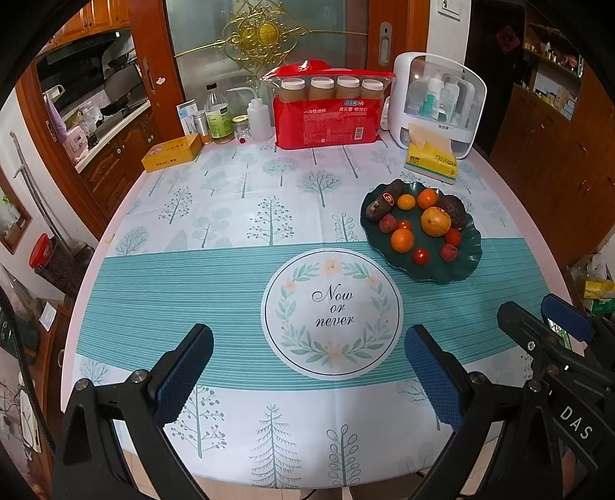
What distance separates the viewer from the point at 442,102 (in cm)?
44.5

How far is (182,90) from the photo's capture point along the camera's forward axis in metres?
0.539

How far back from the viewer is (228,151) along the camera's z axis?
0.594 metres

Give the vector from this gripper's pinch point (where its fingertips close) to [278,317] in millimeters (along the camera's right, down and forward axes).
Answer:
(-37, 44, 188)

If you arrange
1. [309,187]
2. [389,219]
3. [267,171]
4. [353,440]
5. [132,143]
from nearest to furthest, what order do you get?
1. [353,440]
2. [389,219]
3. [309,187]
4. [267,171]
5. [132,143]

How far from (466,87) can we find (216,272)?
746 mm

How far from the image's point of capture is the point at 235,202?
459 millimetres

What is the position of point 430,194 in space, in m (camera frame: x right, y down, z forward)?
(0.239, -0.128, 0.397)

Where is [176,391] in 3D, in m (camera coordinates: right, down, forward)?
(-0.049, 0.050, 0.070)

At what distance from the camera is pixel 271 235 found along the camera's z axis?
0.405m

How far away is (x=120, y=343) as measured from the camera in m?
0.287

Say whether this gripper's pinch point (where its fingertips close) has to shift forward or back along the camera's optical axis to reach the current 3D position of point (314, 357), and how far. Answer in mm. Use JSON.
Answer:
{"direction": "forward", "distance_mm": 155}

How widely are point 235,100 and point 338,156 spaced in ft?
1.152

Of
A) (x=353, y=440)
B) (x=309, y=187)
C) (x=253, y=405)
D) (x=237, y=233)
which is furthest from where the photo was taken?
(x=309, y=187)

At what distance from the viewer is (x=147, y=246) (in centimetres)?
40.4

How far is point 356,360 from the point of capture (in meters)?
0.281

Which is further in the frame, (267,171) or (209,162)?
(209,162)

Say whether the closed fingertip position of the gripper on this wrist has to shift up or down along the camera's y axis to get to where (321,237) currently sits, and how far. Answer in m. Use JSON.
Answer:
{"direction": "up", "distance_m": 0.073}

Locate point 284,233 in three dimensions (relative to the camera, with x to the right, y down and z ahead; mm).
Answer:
(-38, -47, 406)

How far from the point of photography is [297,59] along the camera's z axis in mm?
526

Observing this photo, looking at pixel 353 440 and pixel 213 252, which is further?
pixel 213 252

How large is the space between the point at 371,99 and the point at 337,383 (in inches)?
23.42

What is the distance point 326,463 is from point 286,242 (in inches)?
13.27

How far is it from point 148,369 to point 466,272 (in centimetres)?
51.6

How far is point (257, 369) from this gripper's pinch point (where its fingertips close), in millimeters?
191

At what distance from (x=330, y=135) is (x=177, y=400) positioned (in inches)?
24.38

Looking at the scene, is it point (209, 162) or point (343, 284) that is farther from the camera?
point (209, 162)
